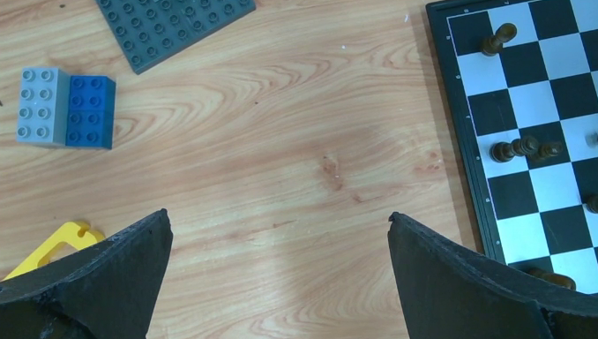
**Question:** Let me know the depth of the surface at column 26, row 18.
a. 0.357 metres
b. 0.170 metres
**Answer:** a

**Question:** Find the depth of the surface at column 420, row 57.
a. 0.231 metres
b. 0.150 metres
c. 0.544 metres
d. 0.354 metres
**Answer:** d

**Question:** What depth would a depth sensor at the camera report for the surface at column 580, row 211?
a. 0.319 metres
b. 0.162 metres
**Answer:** a

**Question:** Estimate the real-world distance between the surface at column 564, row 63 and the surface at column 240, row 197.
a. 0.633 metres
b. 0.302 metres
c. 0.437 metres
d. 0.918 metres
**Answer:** b

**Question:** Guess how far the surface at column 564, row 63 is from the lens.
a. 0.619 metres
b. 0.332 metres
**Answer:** b

